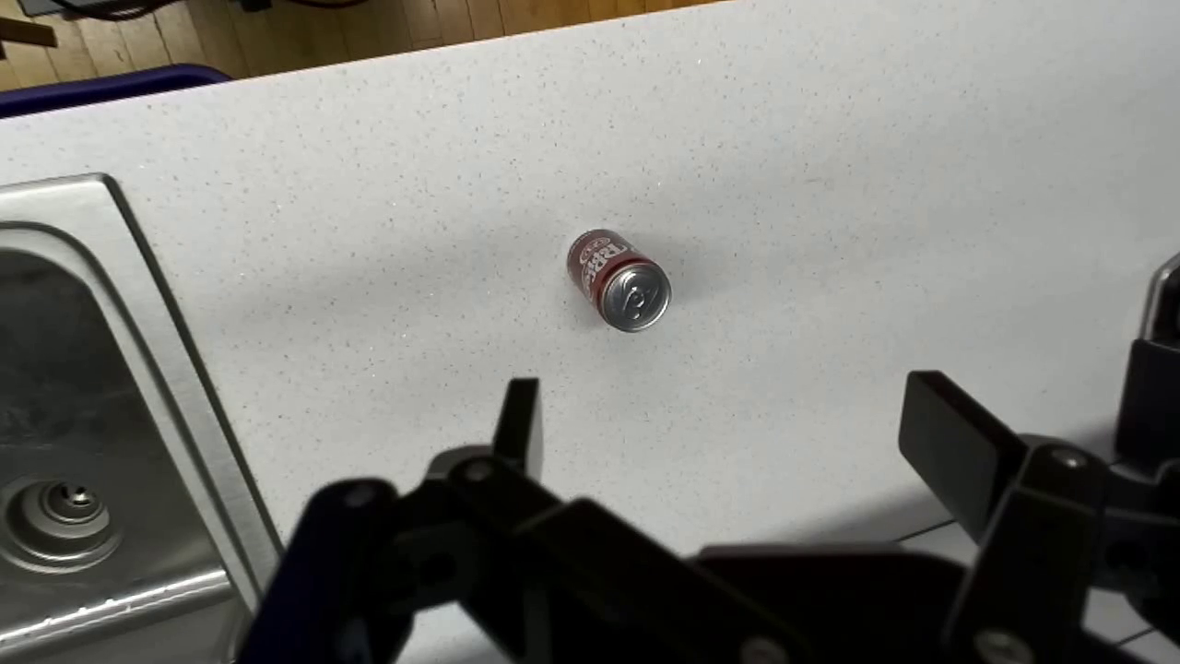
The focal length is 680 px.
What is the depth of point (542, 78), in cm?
51.4
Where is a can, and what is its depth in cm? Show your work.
Pixel: (620, 279)
Edge pixels: (592, 304), (643, 254)
Apparent span = sqrt((643 - 592)**2 + (304 - 254)**2) = 71 px
True span ~ 5.3 cm
Depth = focal length * true span / apparent span = 680 * 5.3 / 71 = 50.8 cm
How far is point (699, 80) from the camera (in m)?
0.549
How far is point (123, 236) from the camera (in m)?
0.475
